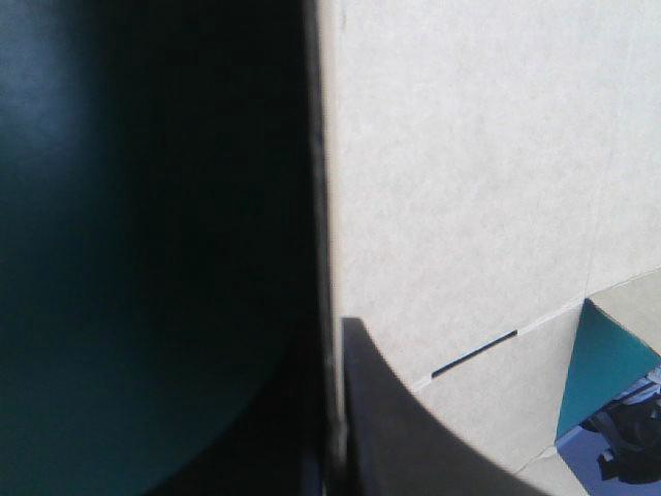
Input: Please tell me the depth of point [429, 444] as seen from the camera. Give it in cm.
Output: About 6.9 cm from the camera.
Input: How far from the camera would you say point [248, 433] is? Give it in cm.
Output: I'd say 7.3 cm.
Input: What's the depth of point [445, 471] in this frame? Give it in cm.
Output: Somewhere near 6.2 cm.
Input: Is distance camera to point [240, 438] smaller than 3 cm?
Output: No.
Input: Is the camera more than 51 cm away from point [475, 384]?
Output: No.
